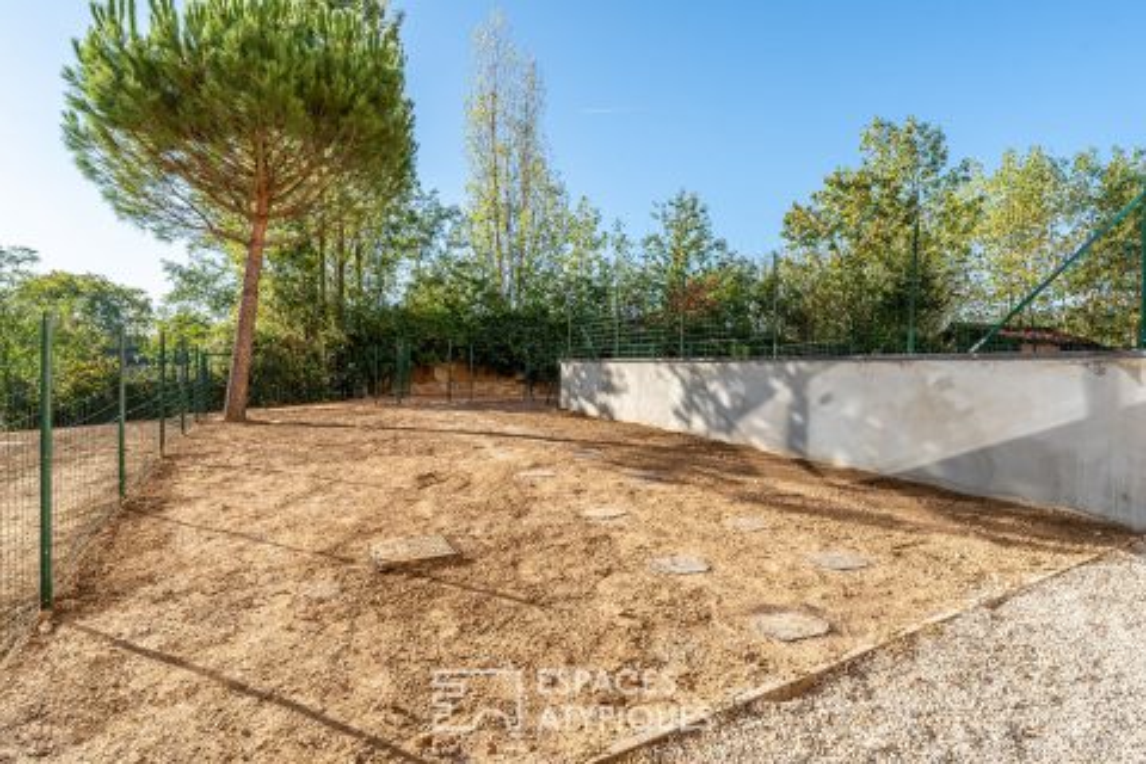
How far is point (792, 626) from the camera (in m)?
3.059
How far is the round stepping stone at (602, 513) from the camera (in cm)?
505.1
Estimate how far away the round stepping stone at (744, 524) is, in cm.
481.6
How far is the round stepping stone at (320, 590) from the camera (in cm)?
353.1
